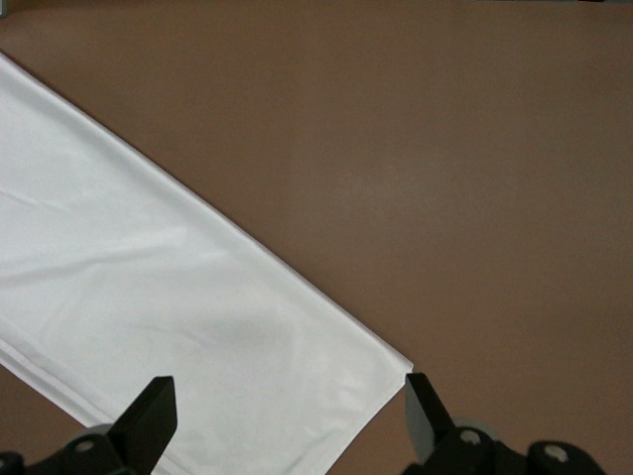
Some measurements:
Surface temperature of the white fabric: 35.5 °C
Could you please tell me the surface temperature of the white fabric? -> 35.5 °C
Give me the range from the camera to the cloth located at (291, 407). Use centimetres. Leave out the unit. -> 56.5
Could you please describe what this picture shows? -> A white cloth lies on a plain brown surface, with two black gripper fingers visible at the bottom of the view.
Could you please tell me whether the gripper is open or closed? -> It is open.
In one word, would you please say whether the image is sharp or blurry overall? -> Sharp
